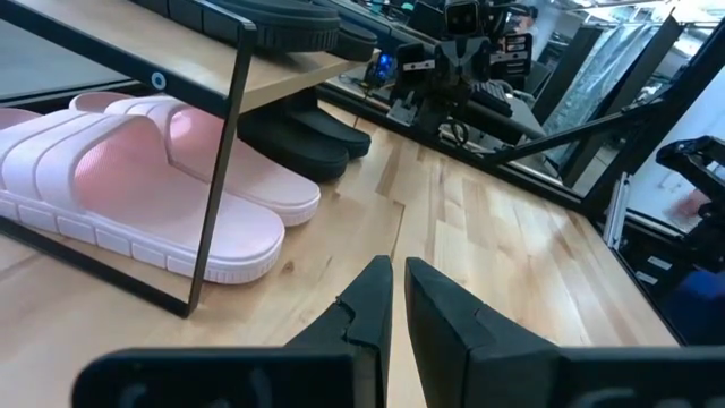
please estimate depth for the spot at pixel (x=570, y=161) Approximately 0.694 m
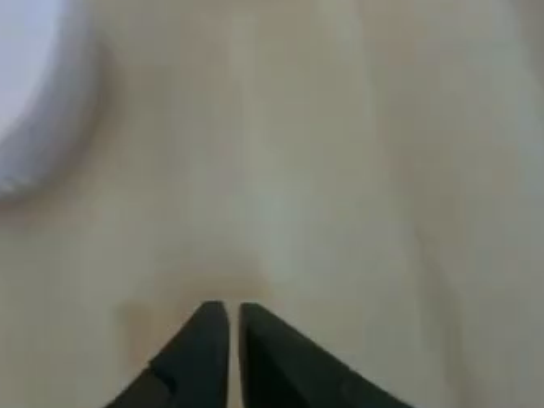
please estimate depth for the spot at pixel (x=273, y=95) Approximately 0.166 m
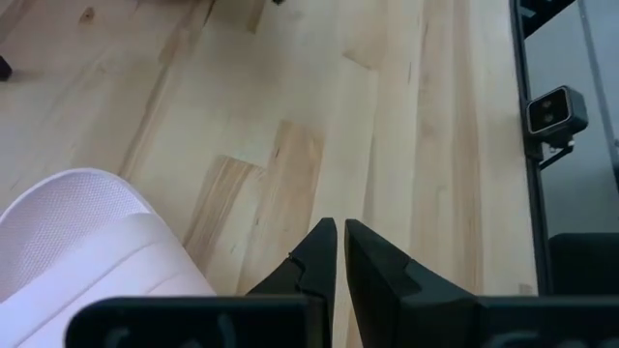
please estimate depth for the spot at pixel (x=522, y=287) Approximately 0.295 m
